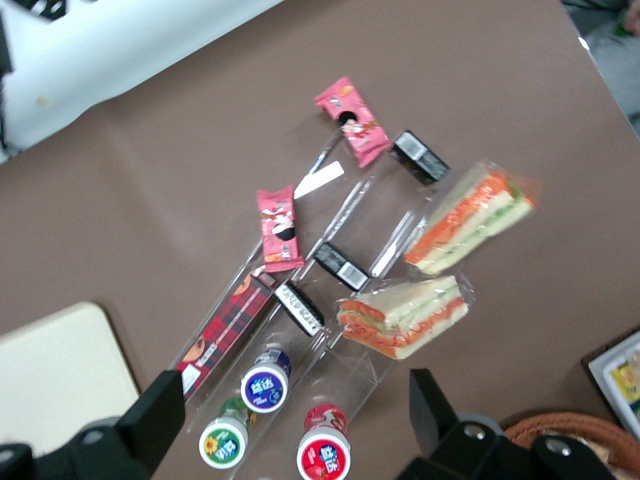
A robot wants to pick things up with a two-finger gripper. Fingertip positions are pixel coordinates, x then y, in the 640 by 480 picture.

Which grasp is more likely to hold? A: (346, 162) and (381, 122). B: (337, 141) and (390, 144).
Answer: A

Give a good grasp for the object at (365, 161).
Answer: [[335, 138], [372, 112]]

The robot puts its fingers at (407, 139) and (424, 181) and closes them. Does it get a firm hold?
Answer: No

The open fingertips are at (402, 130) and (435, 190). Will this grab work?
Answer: No

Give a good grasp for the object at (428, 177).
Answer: [[403, 177], [431, 143]]

